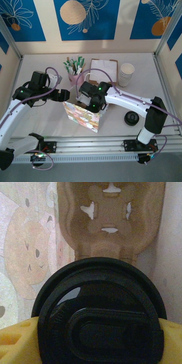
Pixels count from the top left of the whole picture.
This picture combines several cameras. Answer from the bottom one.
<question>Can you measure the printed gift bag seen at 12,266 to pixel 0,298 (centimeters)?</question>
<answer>approx. 5.3 cm</answer>
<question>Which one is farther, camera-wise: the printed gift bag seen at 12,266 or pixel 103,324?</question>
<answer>the printed gift bag seen at 12,266</answer>
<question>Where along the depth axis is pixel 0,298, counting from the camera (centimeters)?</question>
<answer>approx. 22.6 cm</answer>
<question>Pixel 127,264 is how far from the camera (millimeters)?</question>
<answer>approx. 88 mm</answer>
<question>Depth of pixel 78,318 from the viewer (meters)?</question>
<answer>approx. 0.076 m</answer>
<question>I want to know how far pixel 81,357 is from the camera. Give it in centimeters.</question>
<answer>approx. 8.0 cm</answer>
